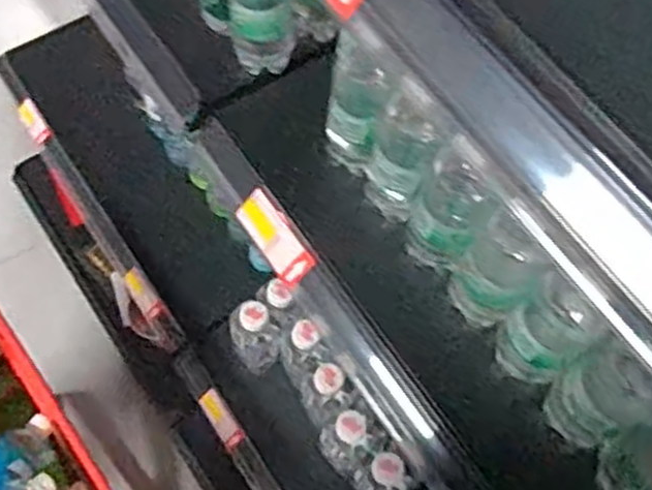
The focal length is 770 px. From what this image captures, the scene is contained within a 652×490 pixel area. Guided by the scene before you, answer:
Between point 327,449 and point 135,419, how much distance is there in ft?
2.039

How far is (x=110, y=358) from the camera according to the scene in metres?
1.575

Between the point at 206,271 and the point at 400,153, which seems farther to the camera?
the point at 206,271

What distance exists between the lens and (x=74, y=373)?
1.564 metres

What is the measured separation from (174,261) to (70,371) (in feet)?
1.323

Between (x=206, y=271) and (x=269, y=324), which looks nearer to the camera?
(x=269, y=324)

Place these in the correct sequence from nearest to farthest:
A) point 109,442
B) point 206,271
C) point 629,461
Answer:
point 629,461, point 206,271, point 109,442

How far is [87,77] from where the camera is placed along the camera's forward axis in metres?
1.367

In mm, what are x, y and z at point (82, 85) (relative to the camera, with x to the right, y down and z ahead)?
(-441, -289, 1371)

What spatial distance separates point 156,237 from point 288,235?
28.17 inches

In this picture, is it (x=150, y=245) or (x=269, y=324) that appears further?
(x=150, y=245)

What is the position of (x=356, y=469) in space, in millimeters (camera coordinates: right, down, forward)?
(40, 293, 1014)

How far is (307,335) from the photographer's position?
3.409 ft

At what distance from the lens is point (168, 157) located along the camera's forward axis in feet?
4.318

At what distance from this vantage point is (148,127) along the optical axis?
4.361 feet

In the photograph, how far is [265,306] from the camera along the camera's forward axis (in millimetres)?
1070

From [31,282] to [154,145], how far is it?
448mm

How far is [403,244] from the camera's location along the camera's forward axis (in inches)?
27.14

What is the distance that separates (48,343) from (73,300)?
0.101 meters

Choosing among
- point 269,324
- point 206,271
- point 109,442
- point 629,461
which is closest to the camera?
point 629,461

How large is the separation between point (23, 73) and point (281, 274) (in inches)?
35.61

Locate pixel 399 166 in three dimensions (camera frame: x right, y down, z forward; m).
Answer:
(0.061, -0.065, 0.635)

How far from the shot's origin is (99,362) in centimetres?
157.3
